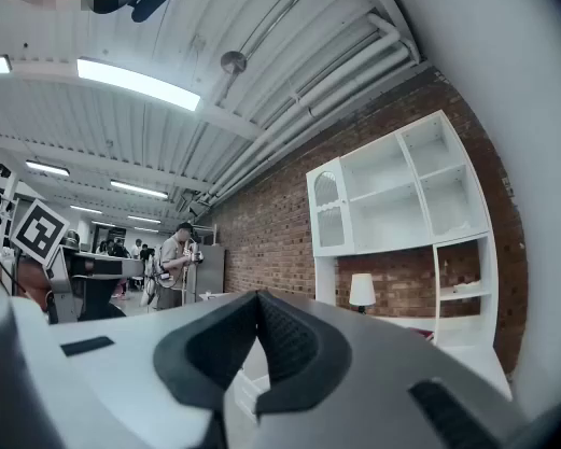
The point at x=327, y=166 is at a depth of 1.135 meters.
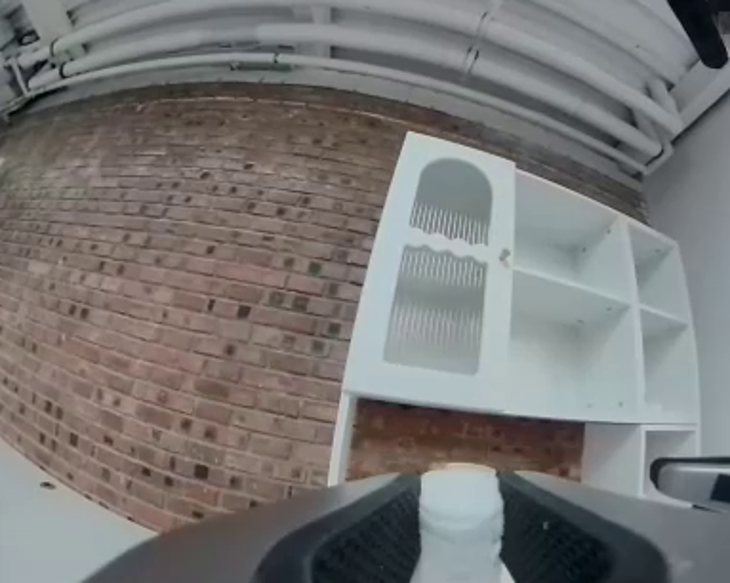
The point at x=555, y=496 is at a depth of 0.056 meters.
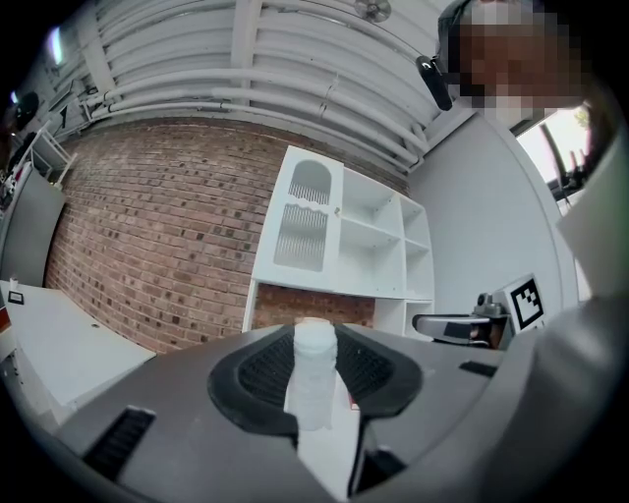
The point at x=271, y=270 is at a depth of 0.487 meters.
